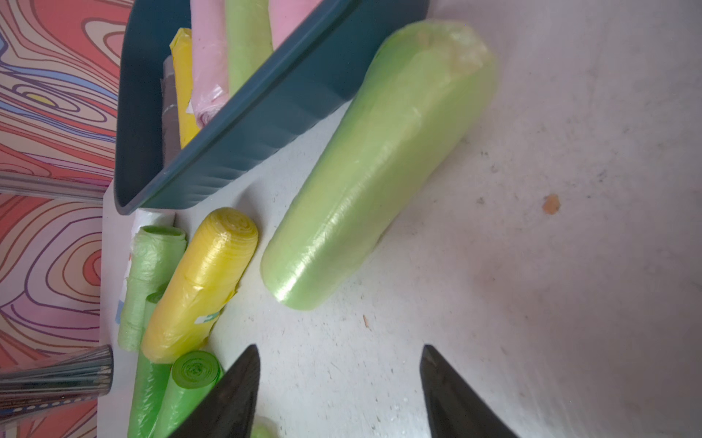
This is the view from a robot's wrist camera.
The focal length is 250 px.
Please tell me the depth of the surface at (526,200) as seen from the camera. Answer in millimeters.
111
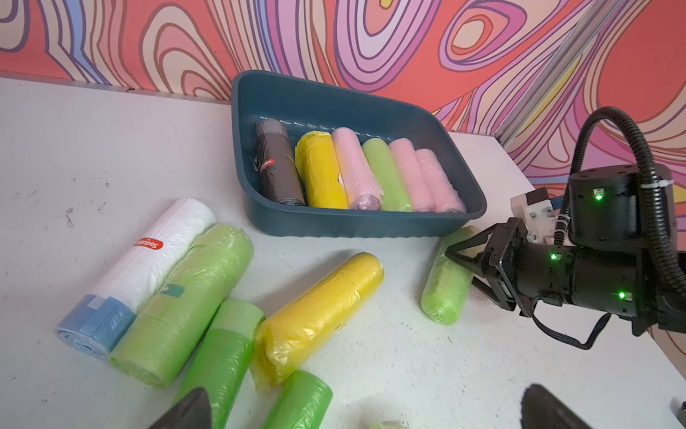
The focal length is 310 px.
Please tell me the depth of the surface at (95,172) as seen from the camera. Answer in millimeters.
367
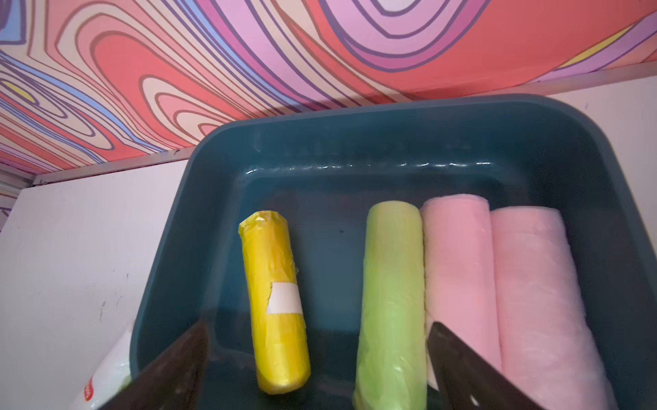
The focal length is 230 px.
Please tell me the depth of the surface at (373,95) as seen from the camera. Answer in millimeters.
305
